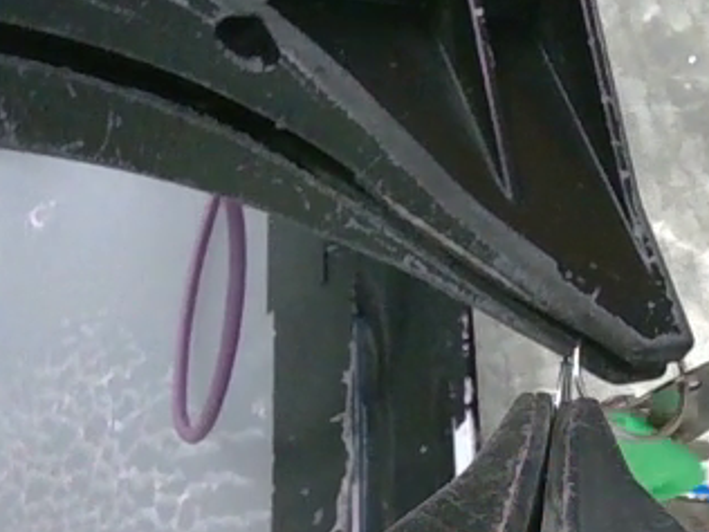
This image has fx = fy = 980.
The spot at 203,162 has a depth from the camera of 17.0 cm.
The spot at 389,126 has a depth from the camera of 15.0 cm.
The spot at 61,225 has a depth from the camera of 71.3 cm.
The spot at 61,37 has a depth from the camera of 16.1 cm.
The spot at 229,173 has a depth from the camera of 17.0 cm.
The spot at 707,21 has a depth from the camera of 36.1 cm.
